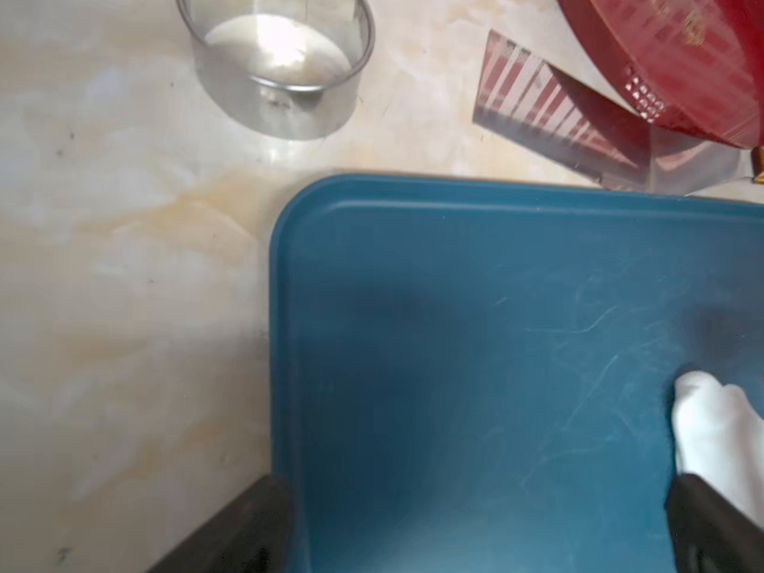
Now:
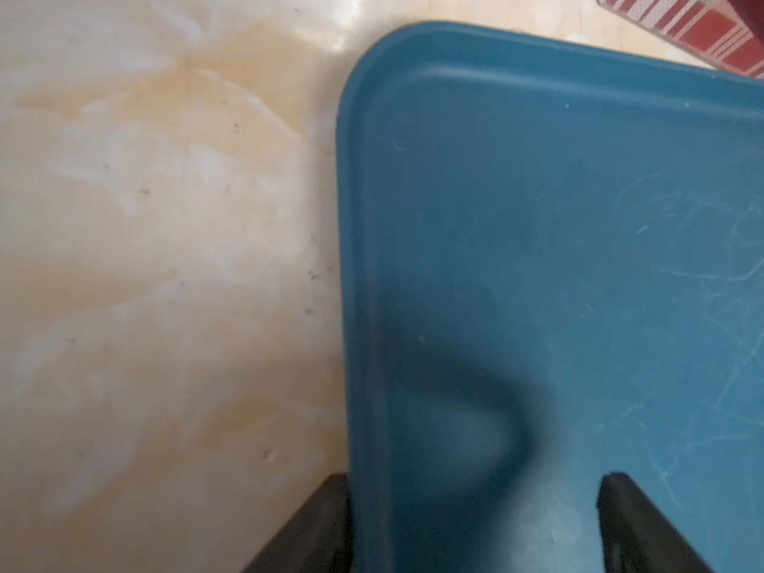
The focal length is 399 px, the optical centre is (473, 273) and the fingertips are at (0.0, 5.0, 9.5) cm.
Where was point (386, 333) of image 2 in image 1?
[303, 379]
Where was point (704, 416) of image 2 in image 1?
[555, 435]
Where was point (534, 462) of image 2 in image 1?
[417, 472]
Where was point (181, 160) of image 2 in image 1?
[176, 260]
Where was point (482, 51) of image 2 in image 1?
[378, 189]
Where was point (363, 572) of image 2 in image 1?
[287, 535]
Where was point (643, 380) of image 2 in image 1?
[504, 410]
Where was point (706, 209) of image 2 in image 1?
[554, 282]
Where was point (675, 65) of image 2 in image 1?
[525, 184]
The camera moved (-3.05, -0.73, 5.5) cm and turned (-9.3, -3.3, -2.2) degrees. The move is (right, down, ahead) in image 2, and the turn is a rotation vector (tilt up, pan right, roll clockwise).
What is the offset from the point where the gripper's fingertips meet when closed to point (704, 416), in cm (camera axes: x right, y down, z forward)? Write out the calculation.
Match in image 1: (555, 435)
Lens distortion: small
Corrected for the turn = (555, 435) rotated by (9.3, 3.3, 2.2) degrees = (570, 368)
Disparity in x = 570 − 704 = -134 px
Pixels from centre = 570 − 473 = 97 px
Depth = (focal length × move right − pixels from centre × move ahead) ÷ disparity = (399 × (-3.05) − 97 × 5.5) ÷ (-134) = (-1216.95 − 533.5) ÷ (-134) = -1750.45 ÷ (-134) = 13.1 cm
Right of the camera ≈ 7.6 cm
Down from the camera ≈ 4.4 cm
From the fingertips = (right, down, depth) − fingertips = (7.6, 4.4, 13.1) − (0.0, 5.0, 9.5) = (7.6, -0.6, 3.6) cm
Would the fingertips close on that exact spot? no
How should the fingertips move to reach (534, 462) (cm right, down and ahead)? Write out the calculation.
Match in image 1: (417, 472)
Lens distortion: small
Corrected for the turn = (417, 472) rotated by (9.3, 3.3, 2.2) degrees = (437, 394)
Disparity in x = 437 − 534 = -97 px
Pixels from centre = 437 − 473 = -36 px
Depth = (focal length × move right − pixels from centre × move ahead) ÷ disparity = (399 × (-3.05) − (-36) × 5.5) ÷ (-97) = (-1216.95 − (-198)) ÷ (-97) = -1018.95 ÷ (-97) = 10.5 cm
Right of the camera ≈ 1.6 cm
Down from the camera ≈ 4.7 cm
From the fingertips = (right, down, depth) − fingertips = (1.6, 4.7, 10.5) − (0.0, 5.0, 9.5) = (1.6, -0.3, 1.0) cm
Would the fingertips close on that exact spot? maybe
